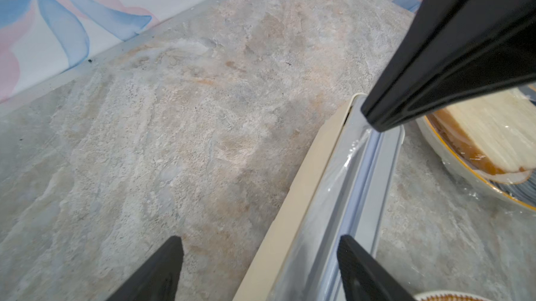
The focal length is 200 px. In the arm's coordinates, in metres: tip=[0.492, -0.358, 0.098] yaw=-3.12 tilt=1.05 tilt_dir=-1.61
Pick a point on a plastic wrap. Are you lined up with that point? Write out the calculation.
Plastic wrap: pixel (489, 135)
Going straight down, the gripper lands at: (251, 253)
Offset right in the image ≈ 0.242 m
Offset up in the image ≈ 0.097 m
Image right, in the arm's axes = (cos(yaw), sin(yaw)) = (cos(-3.12), sin(-3.12)) = (-1.000, -0.022)
Image up, in the arm's axes = (-sin(yaw), cos(yaw)) = (0.022, -1.000)
Move = offset right · image right + offset up · image up = 0.242 · (-1.000, -0.022) + 0.097 · (0.022, -1.000) = (-0.240, -0.102) m
Target = tip + move = (0.492, -0.358) + (-0.240, -0.102) = (0.252, -0.460) m
Distance to move = √((-0.240)² + (-0.102)²) = 0.261 m
Lined up (within 0.02 m)? 0.261 ≥ 0.02, so no
